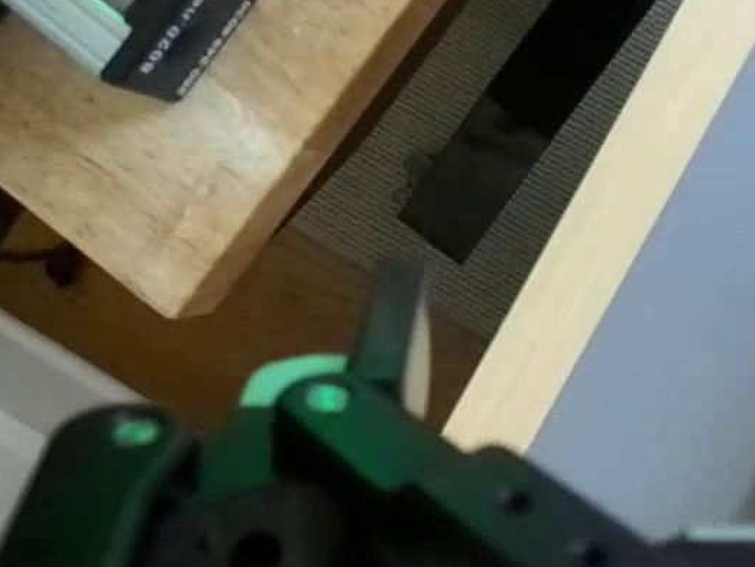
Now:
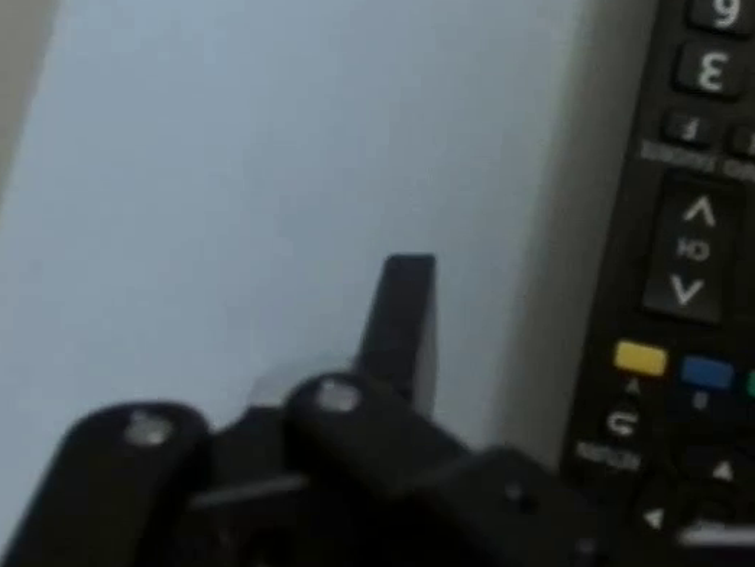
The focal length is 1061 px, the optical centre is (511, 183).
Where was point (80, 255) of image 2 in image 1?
[645, 289]
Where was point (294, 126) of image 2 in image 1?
[741, 260]
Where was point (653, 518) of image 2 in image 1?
out of view
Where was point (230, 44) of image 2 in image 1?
[724, 220]
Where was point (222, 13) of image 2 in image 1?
[724, 207]
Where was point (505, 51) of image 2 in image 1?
out of view
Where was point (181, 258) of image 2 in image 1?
[683, 301]
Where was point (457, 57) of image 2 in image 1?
out of view
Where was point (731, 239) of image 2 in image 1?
out of view
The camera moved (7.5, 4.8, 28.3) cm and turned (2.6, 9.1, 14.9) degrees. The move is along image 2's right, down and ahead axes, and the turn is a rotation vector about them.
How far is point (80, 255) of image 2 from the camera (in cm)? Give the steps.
Same point in image 1: (645, 289)
Lens distortion: small
With the camera's turn undone = (645, 289) rotated by (-2.6, -9.1, -14.9) degrees = (507, 320)
Shift in x = 507 − 80 = 427 px
Pixels from centre = 507 − 511 = -4 px
Depth = (focal length × move right − pixels from centre × move ahead) ÷ shift = (1061 × 7.5 − (-4) × 28.3) ÷ 427 = (7957.5 − (-113.2)) ÷ 427 = 8070.7 ÷ 427 = 18.9 cm
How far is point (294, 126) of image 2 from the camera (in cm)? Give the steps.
Same point in image 1: (741, 260)
Lens distortion: small
With the camera's turn undone = (741, 260) rotated by (-2.6, -9.1, -14.9) degrees = (589, 267)
Shift in x = 589 − 294 = 295 px
Pixels from centre = 589 − 511 = 78 px
Depth = (focal length × move right − pixels from centre × move ahead) ÷ shift = (1061 × 7.5 − 78 × 28.3) ÷ 295 = (7957.5 − 2207.4) ÷ 295 = 5750.1 ÷ 295 = 19.5 cm
